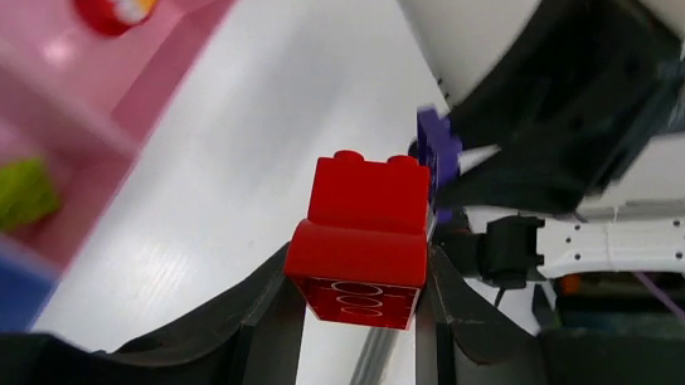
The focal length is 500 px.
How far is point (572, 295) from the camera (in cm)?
437.3
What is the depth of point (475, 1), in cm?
70.7
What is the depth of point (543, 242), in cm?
59.5
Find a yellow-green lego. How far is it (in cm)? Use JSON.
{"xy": [14, 195], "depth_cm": 25.5}
